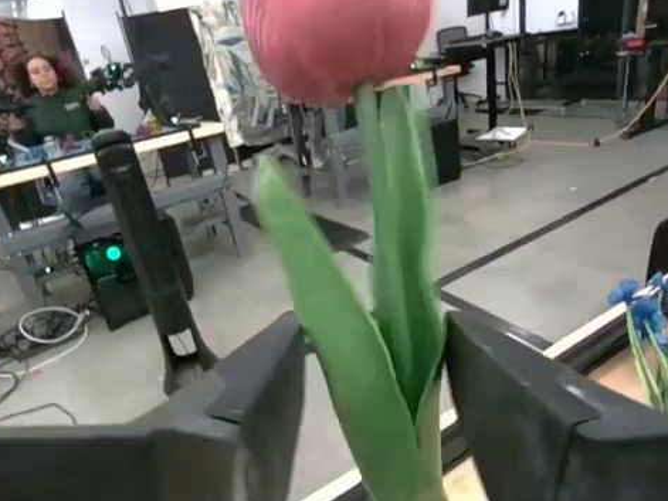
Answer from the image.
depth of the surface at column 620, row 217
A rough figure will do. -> 9ft
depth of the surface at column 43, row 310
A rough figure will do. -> 8ft
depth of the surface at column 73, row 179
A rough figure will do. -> 8ft
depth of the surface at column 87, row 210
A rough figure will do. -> 8ft
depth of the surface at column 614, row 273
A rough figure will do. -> 7ft
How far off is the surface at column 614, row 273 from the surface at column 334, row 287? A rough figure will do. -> 8ft
